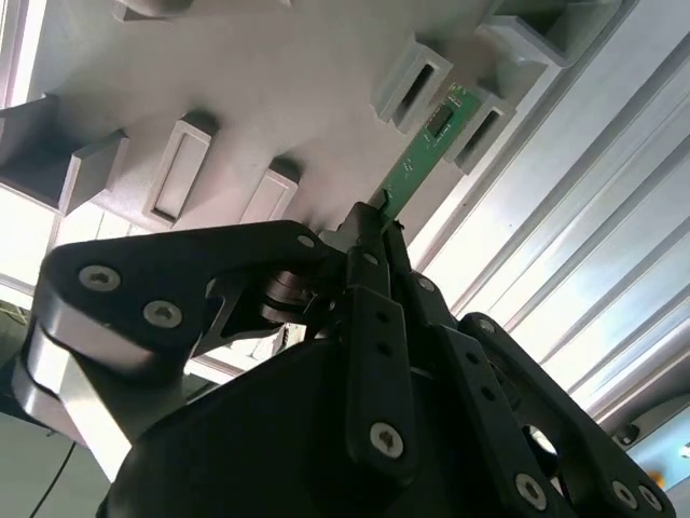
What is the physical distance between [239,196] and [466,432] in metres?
0.183

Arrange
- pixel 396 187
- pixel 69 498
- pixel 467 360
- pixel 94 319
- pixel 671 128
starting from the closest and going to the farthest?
pixel 94 319, pixel 467 360, pixel 396 187, pixel 671 128, pixel 69 498

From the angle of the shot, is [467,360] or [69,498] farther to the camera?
[69,498]

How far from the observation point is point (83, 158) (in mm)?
183

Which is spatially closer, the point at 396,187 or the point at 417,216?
the point at 396,187

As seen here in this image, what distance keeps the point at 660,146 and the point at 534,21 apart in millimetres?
103

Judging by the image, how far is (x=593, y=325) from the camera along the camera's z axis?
11.15 inches

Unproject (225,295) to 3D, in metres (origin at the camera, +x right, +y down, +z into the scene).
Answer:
(-0.027, 0.009, 0.098)

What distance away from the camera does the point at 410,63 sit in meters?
0.182

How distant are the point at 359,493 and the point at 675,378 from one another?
0.346 meters

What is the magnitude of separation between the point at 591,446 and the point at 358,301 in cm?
5.9

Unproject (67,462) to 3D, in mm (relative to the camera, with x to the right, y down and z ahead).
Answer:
(-733, 548, 1120)

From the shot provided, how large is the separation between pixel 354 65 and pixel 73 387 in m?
0.176

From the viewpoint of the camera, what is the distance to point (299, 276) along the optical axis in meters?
0.112

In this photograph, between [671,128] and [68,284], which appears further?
[671,128]

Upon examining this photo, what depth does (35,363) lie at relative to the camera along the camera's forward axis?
0.252 feet

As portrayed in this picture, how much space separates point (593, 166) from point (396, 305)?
0.607 ft

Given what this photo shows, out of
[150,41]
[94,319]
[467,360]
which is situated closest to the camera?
[94,319]

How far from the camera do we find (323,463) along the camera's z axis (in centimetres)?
6.5

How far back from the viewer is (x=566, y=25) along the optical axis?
17.1cm

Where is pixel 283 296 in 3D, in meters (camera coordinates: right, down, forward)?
(-0.016, 0.011, 0.113)

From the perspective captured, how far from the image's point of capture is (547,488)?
0.227 ft

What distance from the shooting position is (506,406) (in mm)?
86
